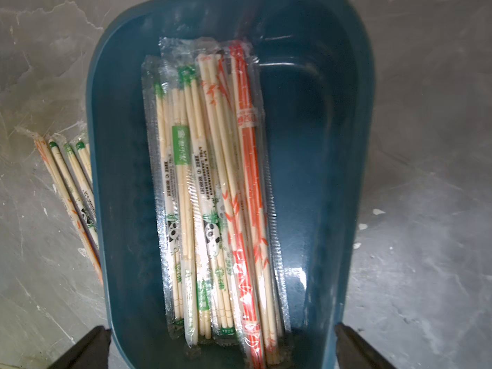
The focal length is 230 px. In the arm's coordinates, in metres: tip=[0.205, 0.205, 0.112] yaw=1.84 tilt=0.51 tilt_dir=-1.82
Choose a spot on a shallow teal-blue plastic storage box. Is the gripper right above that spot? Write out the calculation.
Shallow teal-blue plastic storage box: pixel (317, 157)
Where the gripper would land: (269, 250)
Error right in the image ≈ 0.027 m
Error up in the image ≈ 0.064 m
Image right, in the arm's axes = (cos(yaw), sin(yaw)) = (cos(1.84), sin(1.84)) = (-0.266, 0.964)
Image up, in the arm's axes = (-sin(yaw), cos(yaw)) = (-0.964, -0.266)
Move = error right * image right + error up * image up = 0.027 * (-0.266, 0.964) + 0.064 * (-0.964, -0.266) = (-0.069, 0.009) m
Goal = tip + move = (0.205, 0.205) + (-0.069, 0.009) = (0.136, 0.214) m
Distance to move = sqrt((-0.069)^2 + 0.009^2) = 0.070 m
Lined up (within 0.02 m)? 0.070 >= 0.02, so no
